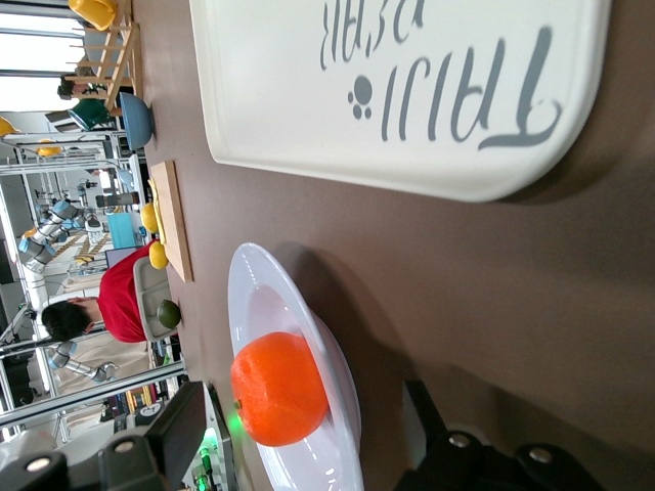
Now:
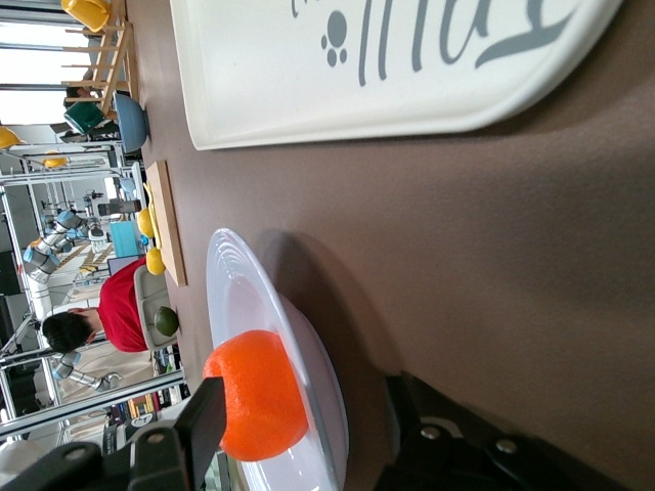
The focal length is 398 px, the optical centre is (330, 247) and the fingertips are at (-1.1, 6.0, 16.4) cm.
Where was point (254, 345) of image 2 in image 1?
[279, 346]
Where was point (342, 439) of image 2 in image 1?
[358, 424]
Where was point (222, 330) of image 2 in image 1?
[242, 330]
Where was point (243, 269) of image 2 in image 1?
[268, 280]
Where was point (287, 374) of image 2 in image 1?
[309, 371]
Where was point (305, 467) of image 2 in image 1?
[320, 452]
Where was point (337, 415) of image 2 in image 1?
[353, 404]
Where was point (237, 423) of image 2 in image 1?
[266, 414]
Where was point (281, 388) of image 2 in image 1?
[303, 383]
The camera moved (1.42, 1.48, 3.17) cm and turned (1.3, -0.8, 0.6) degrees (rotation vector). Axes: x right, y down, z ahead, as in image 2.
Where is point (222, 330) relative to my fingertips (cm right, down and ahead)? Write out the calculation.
Match in image 1: (242, 330)
Lens distortion: small
Without the rotation = (242, 330) rotated by (-1.3, 0.8, -0.6) degrees = (248, 340)
Disparity in x = 248 - 222 = 26 px
Pixels from centre = 248 - 330 = -82 px
Depth = (focal length * move right - pixels from centre * move ahead) / disparity = (398 * 1.42 - (-82) * 3.17) / 26 = (565.16 - (-259.94)) / 26 = 825.1 / 26 = 31.7 cm
Right of the camera = (x - centre x) * depth / focal length = (222 - 330) * 31.7 / 398 = -8.6 cm
Down from the camera = (y - centre y) * depth / focal length = (330 - 247) * 31.7 / 398 = 6.6 cm
From the fingertips = (right, down, depth) - fingertips = (-8.6, 6.6, 31.7) - (-1.1, 6.0, 16.4) = (-7.5, 0.6, 15.3) cm
Between the fingers? no
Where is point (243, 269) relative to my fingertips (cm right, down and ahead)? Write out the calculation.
Match in image 1: (268, 280)
Lens distortion: small
Without the rotation = (268, 280) rotated by (-1.3, 0.8, -0.6) degrees = (274, 290)
Disparity in x = 274 - 243 = 31 px
Pixels from centre = 274 - 330 = -56 px
Depth = (focal length * move right - pixels from centre * move ahead) / disparity = (398 * 1.42 - (-56) * 3.17) / 31 = (565.16 - (-177.52)) / 31 = 742.68 / 31 = 24.0 cm
Right of the camera = (x - centre x) * depth / focal length = (243 - 330) * 24.0 / 398 = -5.2 cm
Down from the camera = (y - centre y) * depth / focal length = (269 - 247) * 24.0 / 398 = 1.3 cm
From the fingertips = (right, down, depth) - fingertips = (-5.2, 1.3, 24.0) - (-1.1, 6.0, 16.4) = (-4.1, -4.7, 7.6) cm
Between the fingers? no
